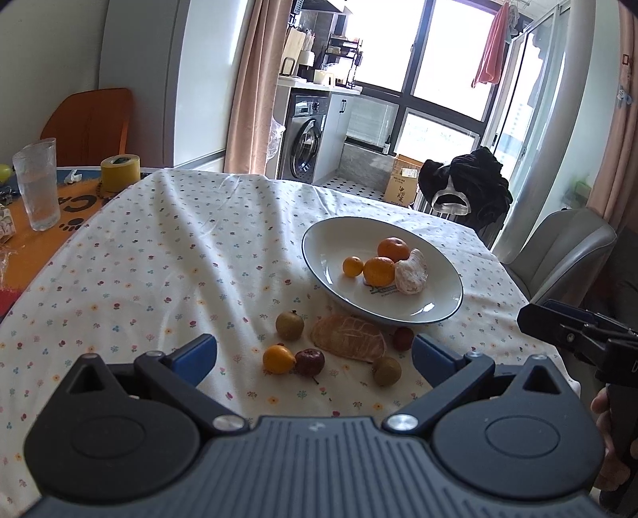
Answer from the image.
Input: please estimate depth for the tabletop at (168, 255)
Answer in centimetres. Tell me briefly.
Output: It's about 33.3 centimeters away.
Input: is the small yellow-orange fruit at (278, 360) further away than 33 centimeters from cam
Output: no
Input: Work out how far the dull olive-brown round fruit at (290, 326) is from the camera's viewpoint. Answer in centimetres. Tell me briefly.
Output: Its depth is about 26.8 centimeters.
Input: I'd like the distance from the camera to point (122, 86). Answer in centimetres. Tell me briefly.
Output: 81.9 centimeters.
